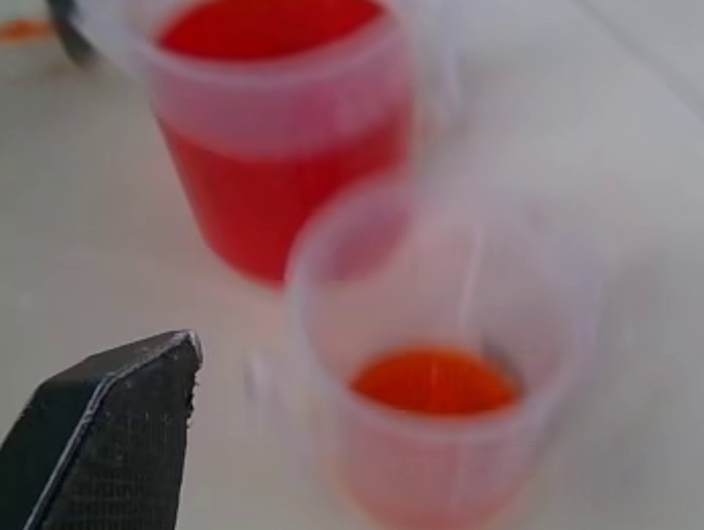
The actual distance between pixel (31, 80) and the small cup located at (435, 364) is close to 23.3 cm.
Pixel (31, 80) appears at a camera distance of 37.3 cm.
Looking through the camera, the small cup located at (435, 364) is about 26.3 cm away.
